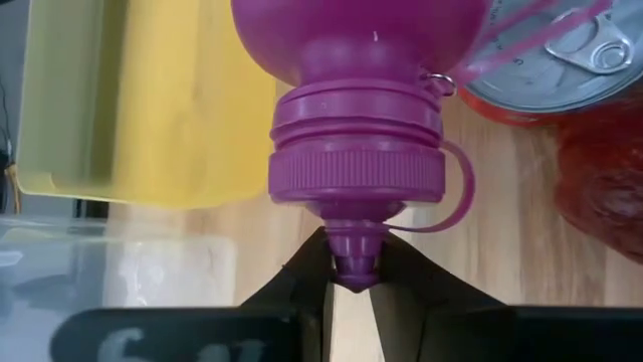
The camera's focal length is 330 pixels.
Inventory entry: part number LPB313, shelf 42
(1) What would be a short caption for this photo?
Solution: Purple bottle tip between gripper fingers
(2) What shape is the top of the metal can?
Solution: Round
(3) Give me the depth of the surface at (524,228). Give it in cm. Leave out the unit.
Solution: 16
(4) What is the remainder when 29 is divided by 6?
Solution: 5
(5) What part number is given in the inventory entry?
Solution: LPB313
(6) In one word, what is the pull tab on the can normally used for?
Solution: Opening
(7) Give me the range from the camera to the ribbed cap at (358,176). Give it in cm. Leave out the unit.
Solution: 7
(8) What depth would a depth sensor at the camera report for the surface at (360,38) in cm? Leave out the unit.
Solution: 7
